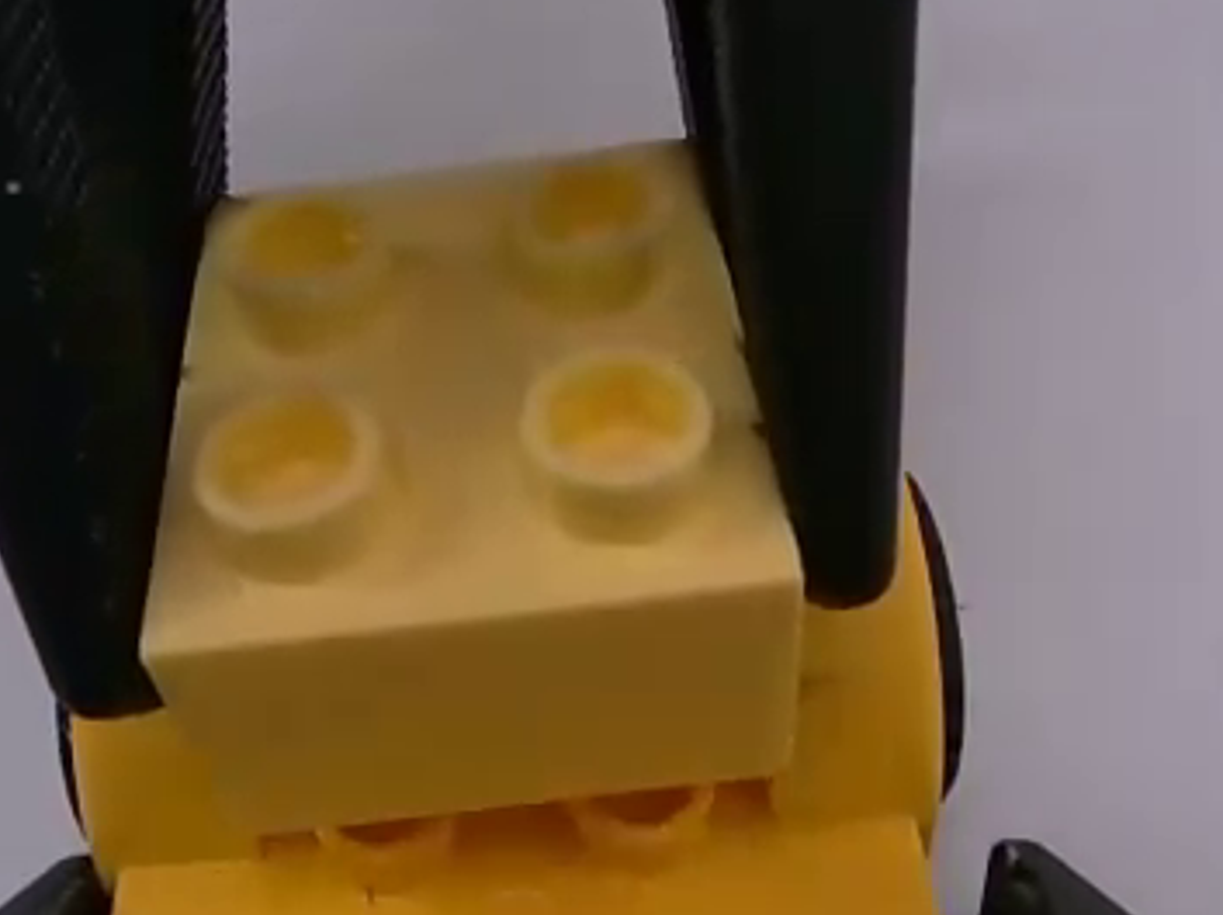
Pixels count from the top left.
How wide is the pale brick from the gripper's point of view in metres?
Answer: around 0.033 meters
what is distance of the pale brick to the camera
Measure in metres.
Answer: around 0.075 meters
